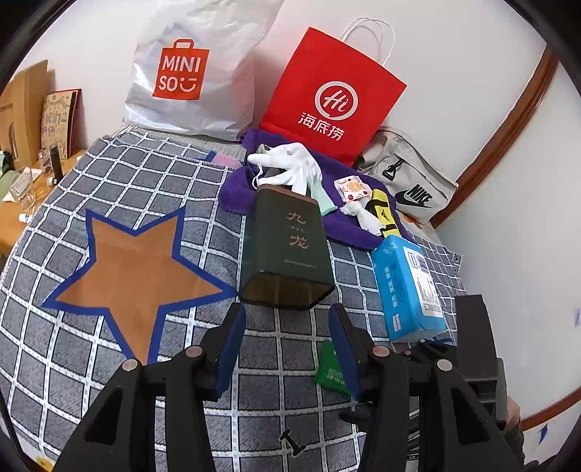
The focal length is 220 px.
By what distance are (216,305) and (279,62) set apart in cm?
49.4

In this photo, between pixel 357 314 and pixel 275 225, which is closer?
pixel 275 225

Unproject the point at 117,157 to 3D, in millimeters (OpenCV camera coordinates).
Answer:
(-253, -142, 238)

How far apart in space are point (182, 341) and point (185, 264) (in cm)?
7.8

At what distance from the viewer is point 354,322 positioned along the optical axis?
26.3cm

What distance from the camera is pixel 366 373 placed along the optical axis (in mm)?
70

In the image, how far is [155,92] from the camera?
0.243m

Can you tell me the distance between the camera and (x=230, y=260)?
235 millimetres

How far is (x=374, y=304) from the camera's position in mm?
295

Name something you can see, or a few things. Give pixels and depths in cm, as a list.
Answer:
- dark tin [287,247]: 20.0 cm

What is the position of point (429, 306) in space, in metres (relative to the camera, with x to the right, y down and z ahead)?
(0.197, 0.075, 0.258)

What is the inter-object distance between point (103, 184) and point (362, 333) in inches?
12.77

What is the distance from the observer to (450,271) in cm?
50.6

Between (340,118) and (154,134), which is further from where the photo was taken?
(340,118)

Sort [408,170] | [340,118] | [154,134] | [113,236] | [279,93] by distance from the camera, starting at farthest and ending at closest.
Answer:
[408,170]
[340,118]
[279,93]
[154,134]
[113,236]

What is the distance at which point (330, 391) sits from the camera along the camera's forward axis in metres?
0.195

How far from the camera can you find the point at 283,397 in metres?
0.173

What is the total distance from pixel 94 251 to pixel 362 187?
17.98 inches
